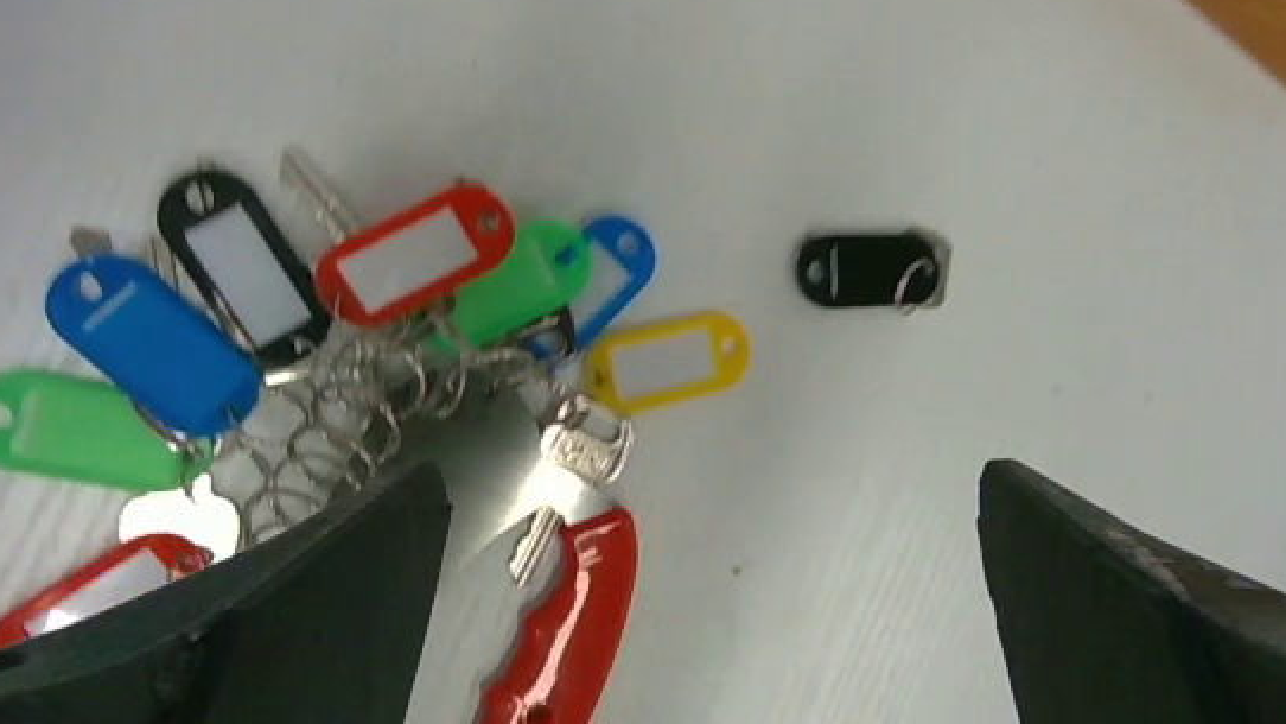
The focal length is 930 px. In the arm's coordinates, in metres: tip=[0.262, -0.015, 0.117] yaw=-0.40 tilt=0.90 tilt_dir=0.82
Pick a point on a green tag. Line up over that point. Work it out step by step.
Green tag: pixel (51, 423)
Going straight down, the gripper lands at: (556, 418)
Error right in the image ≈ -0.110 m
Error up in the image ≈ 0.004 m
Image right, in the arm's axes = (cos(yaw), sin(yaw)) = (cos(-0.40), sin(-0.40)) = (0.921, -0.389)
Image up, in the arm's axes = (-sin(yaw), cos(yaw)) = (0.389, 0.921)
Move = error right × image right + error up × image up = -0.110 × (0.921, -0.389) + 0.004 × (0.389, 0.921) = (-0.100, 0.046) m
Goal = tip + move = (0.262, -0.015) + (-0.100, 0.046) = (0.162, 0.031) m
Length of the move = √((-0.100)² + 0.046²) = 0.110 m
Already lined up (within 0.02 m)? 0.110 ≥ 0.02, so no
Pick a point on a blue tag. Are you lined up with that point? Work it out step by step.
Blue tag: pixel (115, 309)
Going straight down, the gripper lands at: (556, 418)
Error right in the image ≈ -0.098 m
Error up in the image ≈ 0.028 m
Image right, in the arm's axes = (cos(yaw), sin(yaw)) = (cos(-0.40), sin(-0.40)) = (0.921, -0.389)
Image up, in the arm's axes = (-sin(yaw), cos(yaw)) = (0.389, 0.921)
Move = error right × image right + error up × image up = -0.098 × (0.921, -0.389) + 0.028 × (0.389, 0.921) = (-0.079, 0.064) m
Goal = tip + move = (0.262, -0.015) + (-0.079, 0.064) = (0.183, 0.049) m
Length of the move = √((-0.079)² + 0.064²) = 0.102 m
Lined up (within 0.02 m)? 0.102 ≥ 0.02, so no
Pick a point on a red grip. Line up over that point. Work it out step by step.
Red grip: pixel (542, 701)
Going straight down, the gripper lands at: (556, 418)
Error right in the image ≈ -0.005 m
Error up in the image ≈ -0.075 m
Image right, in the arm's axes = (cos(yaw), sin(yaw)) = (cos(-0.40), sin(-0.40)) = (0.921, -0.389)
Image up, in the arm's axes = (-sin(yaw), cos(yaw)) = (0.389, 0.921)
Move = error right × image right + error up × image up = -0.005 × (0.921, -0.389) + (-0.075) × (0.389, 0.921) = (-0.034, -0.067) m
Goal = tip + move = (0.262, -0.015) + (-0.034, -0.067) = (0.228, -0.082) m
Length of the move = √((-0.034)² + (-0.067)²) = 0.075 m
Already lined up (within 0.02 m)? 0.075 ≥ 0.02, so no
